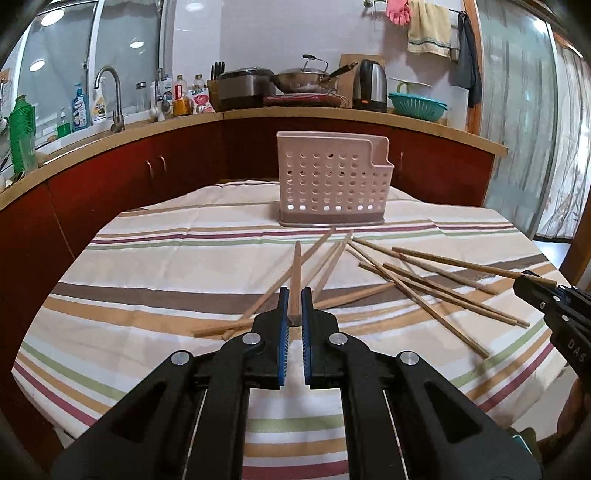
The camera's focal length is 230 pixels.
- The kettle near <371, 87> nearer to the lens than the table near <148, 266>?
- no
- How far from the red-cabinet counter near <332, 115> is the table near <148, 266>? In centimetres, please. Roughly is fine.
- around 69 cm
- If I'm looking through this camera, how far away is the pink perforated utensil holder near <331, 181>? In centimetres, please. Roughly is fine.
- around 33 cm
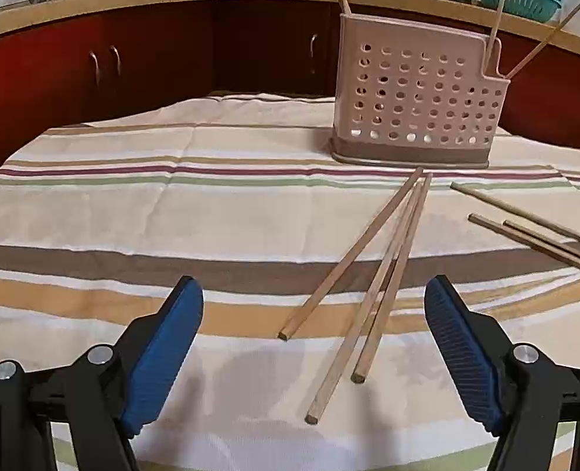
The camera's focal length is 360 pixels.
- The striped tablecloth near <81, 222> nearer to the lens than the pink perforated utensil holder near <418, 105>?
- yes
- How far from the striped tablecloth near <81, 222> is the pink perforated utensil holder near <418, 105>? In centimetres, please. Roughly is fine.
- around 32 cm
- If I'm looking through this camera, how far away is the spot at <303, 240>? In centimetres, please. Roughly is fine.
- around 25 cm
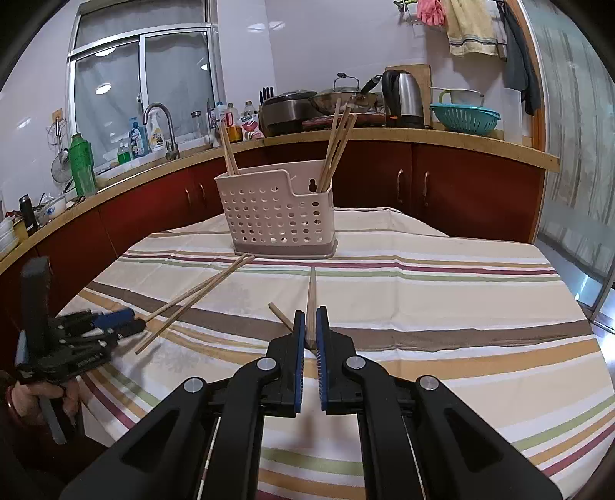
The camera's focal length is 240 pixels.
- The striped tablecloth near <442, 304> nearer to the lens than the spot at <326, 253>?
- yes
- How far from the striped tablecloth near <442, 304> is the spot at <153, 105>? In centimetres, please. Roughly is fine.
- around 139 cm
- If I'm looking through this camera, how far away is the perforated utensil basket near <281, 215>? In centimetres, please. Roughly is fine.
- around 35 cm
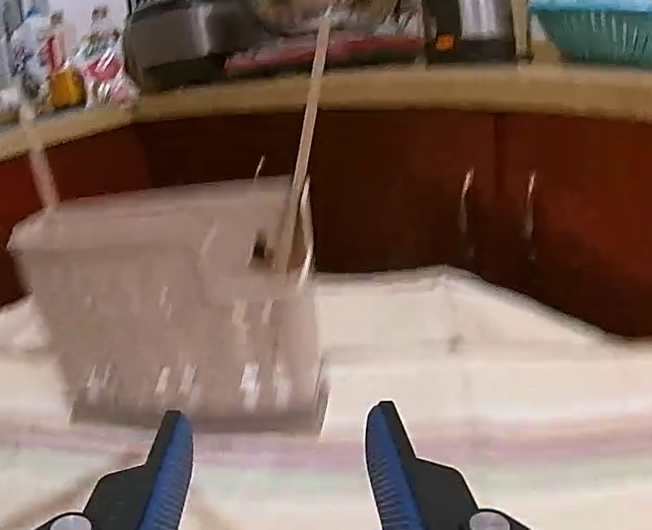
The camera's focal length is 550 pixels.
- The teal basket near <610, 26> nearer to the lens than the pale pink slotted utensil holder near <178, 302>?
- no
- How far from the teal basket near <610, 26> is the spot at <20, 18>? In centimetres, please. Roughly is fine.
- around 138 cm
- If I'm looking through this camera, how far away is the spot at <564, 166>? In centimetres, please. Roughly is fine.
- around 55 cm
